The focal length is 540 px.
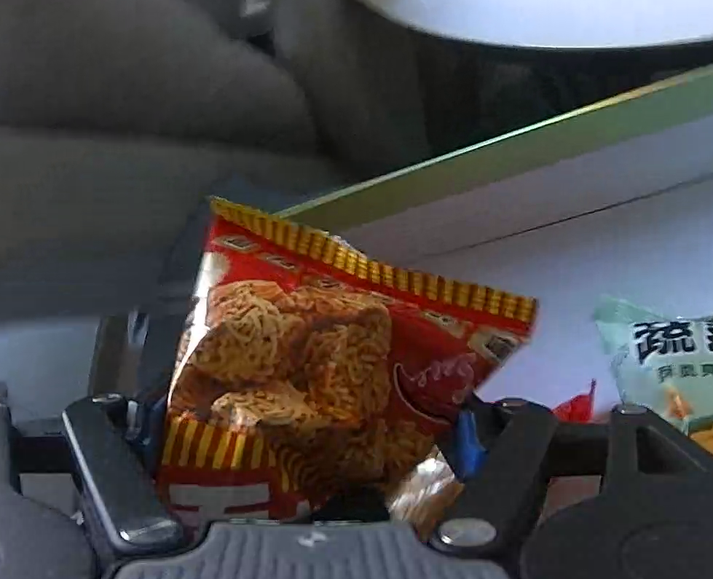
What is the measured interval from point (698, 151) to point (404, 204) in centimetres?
11.2

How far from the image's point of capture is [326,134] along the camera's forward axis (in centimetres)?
49.9

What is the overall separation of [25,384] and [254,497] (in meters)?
1.027

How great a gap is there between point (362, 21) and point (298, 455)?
525mm

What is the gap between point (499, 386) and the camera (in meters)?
0.199

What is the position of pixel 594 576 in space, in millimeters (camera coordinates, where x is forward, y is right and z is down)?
(50, 27, 32)

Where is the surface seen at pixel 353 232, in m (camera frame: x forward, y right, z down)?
(0.212, -0.001, -0.022)

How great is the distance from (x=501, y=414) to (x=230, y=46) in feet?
1.193

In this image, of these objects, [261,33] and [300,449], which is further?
[261,33]

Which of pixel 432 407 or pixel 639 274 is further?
pixel 639 274

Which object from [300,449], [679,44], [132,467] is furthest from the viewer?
[679,44]

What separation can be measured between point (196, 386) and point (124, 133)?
0.268 meters

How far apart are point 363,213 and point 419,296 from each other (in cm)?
10.0

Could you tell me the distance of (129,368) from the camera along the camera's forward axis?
1095mm

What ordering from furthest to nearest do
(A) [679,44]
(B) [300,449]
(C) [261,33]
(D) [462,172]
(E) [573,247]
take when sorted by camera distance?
(C) [261,33], (A) [679,44], (E) [573,247], (D) [462,172], (B) [300,449]

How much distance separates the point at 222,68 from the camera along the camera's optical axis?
35.4 cm

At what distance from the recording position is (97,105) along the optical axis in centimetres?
28.3

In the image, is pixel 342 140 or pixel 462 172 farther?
pixel 342 140

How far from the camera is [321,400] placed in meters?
0.097

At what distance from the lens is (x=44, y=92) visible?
253 mm

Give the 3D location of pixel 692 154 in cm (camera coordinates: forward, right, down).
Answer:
(16.2, 12.1, -4.5)

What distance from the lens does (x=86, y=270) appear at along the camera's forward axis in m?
0.285

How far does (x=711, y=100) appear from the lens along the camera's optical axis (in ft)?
0.455
